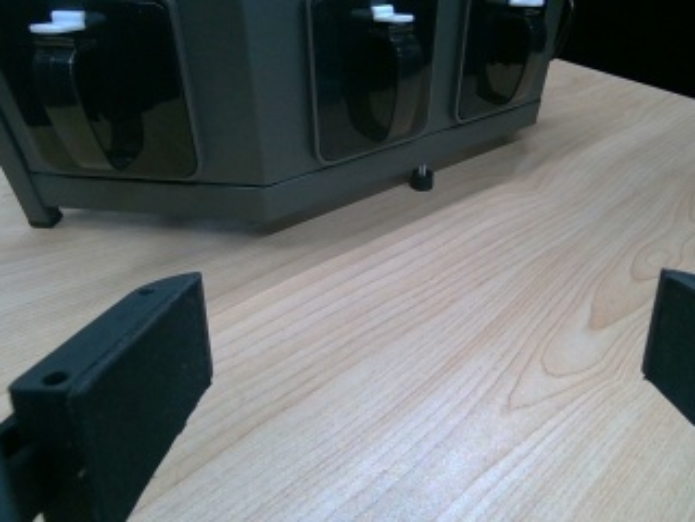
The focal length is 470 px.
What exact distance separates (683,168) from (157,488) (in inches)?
14.32

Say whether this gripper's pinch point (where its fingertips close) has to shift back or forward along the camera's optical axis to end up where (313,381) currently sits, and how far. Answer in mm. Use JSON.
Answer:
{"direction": "forward", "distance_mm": 50}

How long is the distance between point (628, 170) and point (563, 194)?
7.2 centimetres

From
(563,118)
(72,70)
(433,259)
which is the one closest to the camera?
(72,70)

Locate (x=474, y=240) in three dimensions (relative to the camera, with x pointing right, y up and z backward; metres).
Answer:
(0.065, 0.010, -0.236)

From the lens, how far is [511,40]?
238 millimetres

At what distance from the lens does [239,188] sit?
0.207m

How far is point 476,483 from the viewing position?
0.134 metres

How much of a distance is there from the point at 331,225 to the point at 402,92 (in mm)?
76

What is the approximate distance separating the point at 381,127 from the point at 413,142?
45 mm

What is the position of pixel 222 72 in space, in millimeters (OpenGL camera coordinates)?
(-46, 70, -179)

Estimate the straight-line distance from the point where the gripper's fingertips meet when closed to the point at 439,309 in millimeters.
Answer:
85

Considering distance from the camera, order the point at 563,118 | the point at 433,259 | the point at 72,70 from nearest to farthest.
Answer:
the point at 72,70
the point at 433,259
the point at 563,118

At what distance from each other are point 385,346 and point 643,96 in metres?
0.435

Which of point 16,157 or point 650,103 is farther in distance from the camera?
point 650,103

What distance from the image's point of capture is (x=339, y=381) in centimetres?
16.3

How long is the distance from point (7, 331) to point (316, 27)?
161 mm

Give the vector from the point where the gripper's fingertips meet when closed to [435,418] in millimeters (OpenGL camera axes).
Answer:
(12, -44, -39)

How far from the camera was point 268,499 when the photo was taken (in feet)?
0.428

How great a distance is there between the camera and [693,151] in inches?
13.44

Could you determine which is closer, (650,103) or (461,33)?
(461,33)

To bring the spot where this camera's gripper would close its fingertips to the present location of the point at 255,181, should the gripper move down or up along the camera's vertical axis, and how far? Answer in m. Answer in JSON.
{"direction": "up", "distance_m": 0.041}

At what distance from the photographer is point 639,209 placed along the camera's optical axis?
0.266 m

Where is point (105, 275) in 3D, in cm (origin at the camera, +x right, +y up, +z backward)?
(-10.3, -0.6, -20.6)

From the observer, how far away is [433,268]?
0.216m

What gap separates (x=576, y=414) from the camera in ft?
0.503

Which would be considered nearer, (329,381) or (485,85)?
(329,381)
